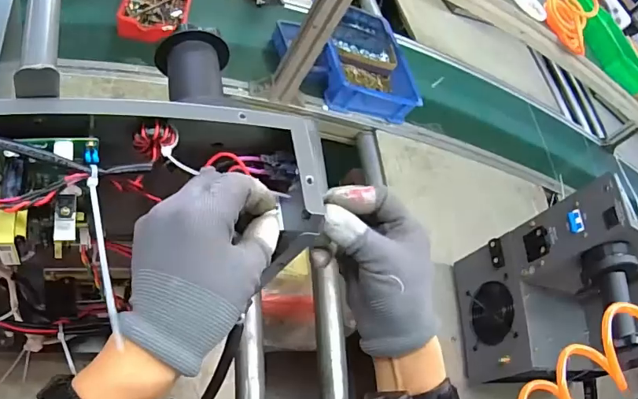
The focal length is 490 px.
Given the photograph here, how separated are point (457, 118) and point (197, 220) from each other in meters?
1.111

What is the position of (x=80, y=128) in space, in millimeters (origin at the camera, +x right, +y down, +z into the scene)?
(-154, -54, 294)

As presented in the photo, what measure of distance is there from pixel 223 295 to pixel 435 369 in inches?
7.48

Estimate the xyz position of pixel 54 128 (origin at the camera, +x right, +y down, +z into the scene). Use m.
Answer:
(-0.167, -0.054, 0.282)

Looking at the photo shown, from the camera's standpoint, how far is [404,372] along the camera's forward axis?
0.350 metres

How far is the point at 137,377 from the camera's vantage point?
0.233 m

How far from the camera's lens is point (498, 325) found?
2.710 ft

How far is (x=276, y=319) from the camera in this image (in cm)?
86.4

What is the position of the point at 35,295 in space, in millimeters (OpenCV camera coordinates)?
(-313, 98, 463)

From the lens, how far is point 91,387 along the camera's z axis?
228 mm

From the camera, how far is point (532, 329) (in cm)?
78.7

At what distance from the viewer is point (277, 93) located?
938mm

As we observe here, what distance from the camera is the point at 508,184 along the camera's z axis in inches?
49.53

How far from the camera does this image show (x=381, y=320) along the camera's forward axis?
34.5 centimetres
